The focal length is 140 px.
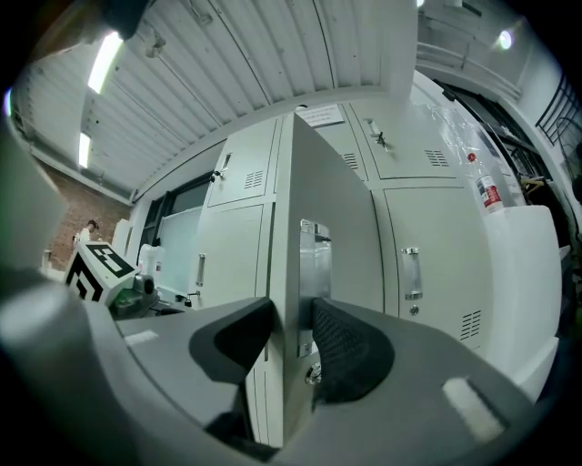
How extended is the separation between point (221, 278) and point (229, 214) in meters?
0.20

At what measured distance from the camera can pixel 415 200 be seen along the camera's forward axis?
0.851 ft

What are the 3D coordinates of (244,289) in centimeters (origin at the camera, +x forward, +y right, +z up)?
(32.8, -12.8, -15.3)

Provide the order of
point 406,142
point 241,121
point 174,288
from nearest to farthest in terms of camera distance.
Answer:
1. point 406,142
2. point 241,121
3. point 174,288

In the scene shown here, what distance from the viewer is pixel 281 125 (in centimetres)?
49.0

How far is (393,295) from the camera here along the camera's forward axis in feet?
0.74

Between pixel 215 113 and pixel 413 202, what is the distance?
209.8 centimetres

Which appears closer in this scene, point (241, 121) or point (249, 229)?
point (249, 229)

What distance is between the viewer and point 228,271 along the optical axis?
360 millimetres

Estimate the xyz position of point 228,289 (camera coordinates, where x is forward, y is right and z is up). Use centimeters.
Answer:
(34.3, -18.0, -16.4)

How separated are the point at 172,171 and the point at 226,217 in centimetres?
252.9

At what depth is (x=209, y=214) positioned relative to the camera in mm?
459

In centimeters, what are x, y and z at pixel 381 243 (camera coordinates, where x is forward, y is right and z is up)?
(26.2, 18.7, -2.7)

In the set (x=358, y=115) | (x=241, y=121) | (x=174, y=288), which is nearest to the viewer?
(x=358, y=115)

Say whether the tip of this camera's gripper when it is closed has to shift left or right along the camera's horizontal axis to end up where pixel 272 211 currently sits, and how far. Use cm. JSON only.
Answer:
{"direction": "left", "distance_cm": 5.1}

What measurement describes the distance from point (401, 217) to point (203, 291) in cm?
58.6

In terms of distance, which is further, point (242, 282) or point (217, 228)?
point (217, 228)

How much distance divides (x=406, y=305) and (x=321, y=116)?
63.8cm

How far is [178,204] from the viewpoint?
2169 millimetres

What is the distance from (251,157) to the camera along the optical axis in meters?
0.48

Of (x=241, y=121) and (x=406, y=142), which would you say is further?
(x=241, y=121)

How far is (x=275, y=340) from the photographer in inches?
3.52

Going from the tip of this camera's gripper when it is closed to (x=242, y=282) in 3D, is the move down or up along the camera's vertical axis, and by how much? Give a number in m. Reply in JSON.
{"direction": "down", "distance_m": 0.083}

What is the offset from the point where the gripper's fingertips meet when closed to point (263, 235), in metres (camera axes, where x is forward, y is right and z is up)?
(0.251, -0.073, 0.041)

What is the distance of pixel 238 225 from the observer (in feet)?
1.30

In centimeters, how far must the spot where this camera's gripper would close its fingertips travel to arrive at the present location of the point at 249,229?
30.0

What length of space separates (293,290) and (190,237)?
2.11 m
